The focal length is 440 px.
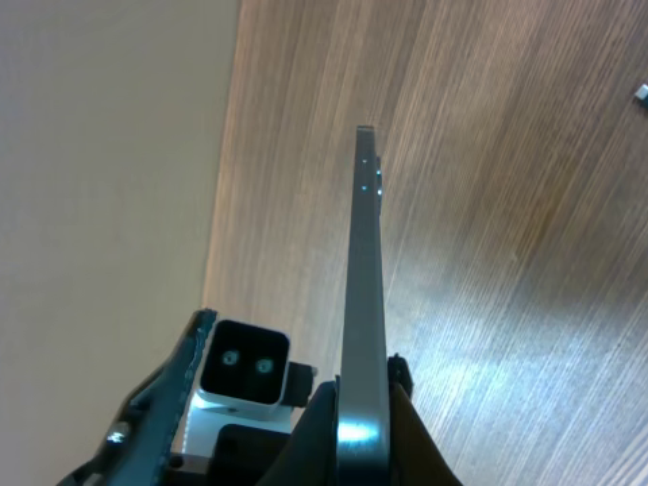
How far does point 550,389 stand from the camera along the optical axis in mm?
332

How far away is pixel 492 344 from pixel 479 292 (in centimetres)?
4.6

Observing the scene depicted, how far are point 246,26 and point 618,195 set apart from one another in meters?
0.410

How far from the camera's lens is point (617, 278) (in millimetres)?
286

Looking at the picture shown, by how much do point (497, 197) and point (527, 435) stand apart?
0.658 ft

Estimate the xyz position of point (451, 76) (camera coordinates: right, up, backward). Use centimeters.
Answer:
(10.3, 13.4, -34.2)

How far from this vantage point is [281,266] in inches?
20.58

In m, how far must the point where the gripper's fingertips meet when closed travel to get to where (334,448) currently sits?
0.023

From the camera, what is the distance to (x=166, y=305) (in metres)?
0.610

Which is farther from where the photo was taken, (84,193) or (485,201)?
(84,193)

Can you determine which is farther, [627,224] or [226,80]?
[226,80]

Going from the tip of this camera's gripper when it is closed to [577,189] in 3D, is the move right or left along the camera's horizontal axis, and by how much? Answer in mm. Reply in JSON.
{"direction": "right", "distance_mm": 171}

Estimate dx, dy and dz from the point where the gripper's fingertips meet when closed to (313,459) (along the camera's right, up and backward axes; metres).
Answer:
(-0.009, 0.004, 0.032)

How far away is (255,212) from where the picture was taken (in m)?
0.538

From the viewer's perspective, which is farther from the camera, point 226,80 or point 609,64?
point 226,80

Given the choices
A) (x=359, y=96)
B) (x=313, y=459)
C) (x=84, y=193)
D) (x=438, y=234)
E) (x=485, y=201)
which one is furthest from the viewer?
(x=84, y=193)

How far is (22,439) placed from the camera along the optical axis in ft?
1.769

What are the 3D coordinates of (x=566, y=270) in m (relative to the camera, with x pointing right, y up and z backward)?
(0.179, -0.020, -0.308)

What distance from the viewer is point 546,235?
1.029 feet

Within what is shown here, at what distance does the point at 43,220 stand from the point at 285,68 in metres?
0.282

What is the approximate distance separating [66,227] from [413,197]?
350 millimetres

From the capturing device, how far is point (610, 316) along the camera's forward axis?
0.293 meters

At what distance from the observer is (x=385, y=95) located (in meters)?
0.386

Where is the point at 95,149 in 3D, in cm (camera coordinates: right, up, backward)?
(-22.5, 9.3, -45.1)

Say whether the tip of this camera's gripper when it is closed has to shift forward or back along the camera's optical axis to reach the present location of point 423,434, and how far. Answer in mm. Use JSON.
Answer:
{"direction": "back", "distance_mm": 27}

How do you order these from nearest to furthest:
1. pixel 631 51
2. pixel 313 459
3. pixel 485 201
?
pixel 313 459, pixel 631 51, pixel 485 201

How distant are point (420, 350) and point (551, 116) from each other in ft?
0.765
